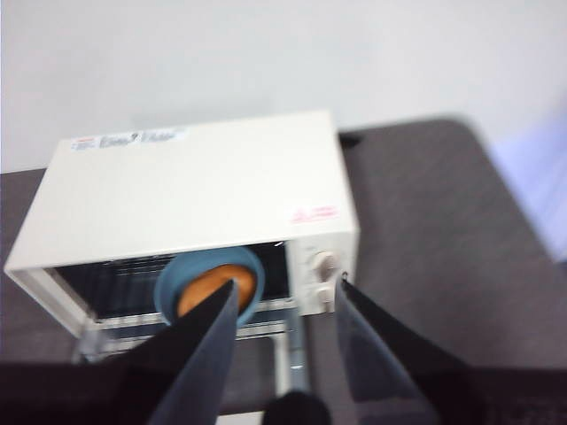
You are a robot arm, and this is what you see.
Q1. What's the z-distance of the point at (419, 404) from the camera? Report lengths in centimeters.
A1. 7.1 cm

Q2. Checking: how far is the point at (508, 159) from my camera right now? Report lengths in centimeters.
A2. 97.0 cm

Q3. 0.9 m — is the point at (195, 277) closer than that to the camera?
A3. yes

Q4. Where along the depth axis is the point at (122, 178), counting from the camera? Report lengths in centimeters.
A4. 47.3 cm

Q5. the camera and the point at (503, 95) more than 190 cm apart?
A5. no

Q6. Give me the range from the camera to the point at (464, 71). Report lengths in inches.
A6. 29.7 in

